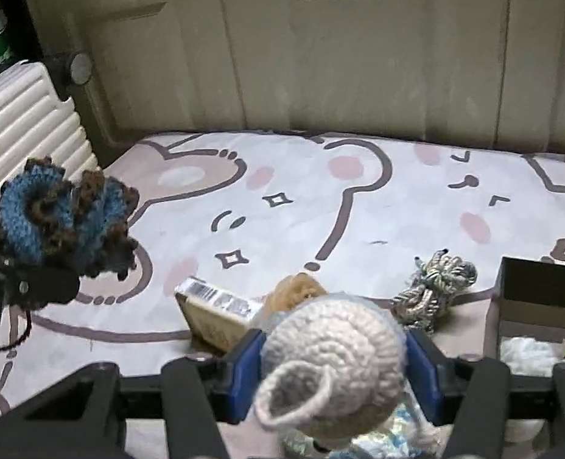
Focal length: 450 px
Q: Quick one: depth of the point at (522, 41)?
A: 42.8 centimetres
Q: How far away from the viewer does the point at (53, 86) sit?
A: 55.8 centimetres
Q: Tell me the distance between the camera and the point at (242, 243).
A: 46.3 centimetres
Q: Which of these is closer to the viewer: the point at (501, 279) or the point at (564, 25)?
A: the point at (501, 279)
